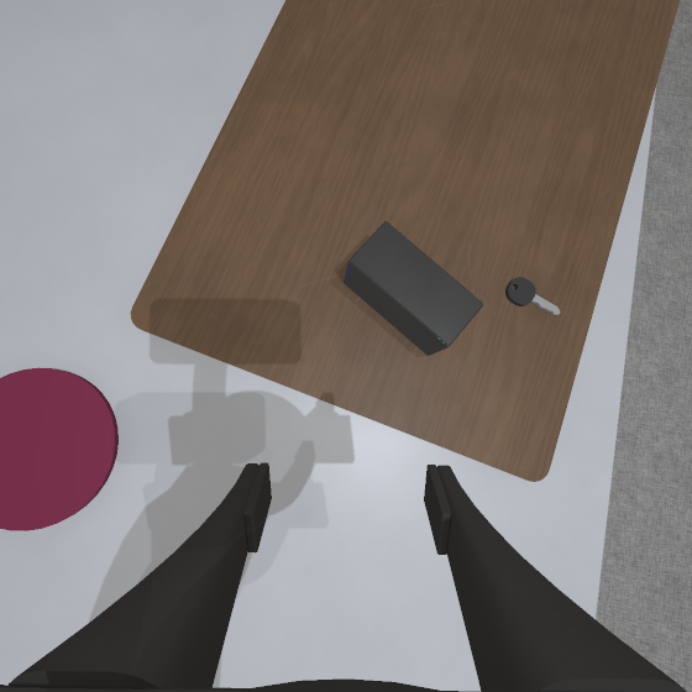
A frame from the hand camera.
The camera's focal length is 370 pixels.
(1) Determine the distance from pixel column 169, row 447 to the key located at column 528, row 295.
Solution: 24.7 cm
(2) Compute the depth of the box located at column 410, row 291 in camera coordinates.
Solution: 20.4 cm
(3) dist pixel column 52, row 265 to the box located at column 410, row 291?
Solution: 22.4 cm
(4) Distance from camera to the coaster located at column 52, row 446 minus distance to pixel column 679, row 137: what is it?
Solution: -88.2 cm
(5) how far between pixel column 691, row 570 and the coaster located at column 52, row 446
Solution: 132.9 cm
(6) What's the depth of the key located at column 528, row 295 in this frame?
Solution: 24.8 cm
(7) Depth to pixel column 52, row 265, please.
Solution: 23.6 cm
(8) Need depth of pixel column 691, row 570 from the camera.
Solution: 91.6 cm
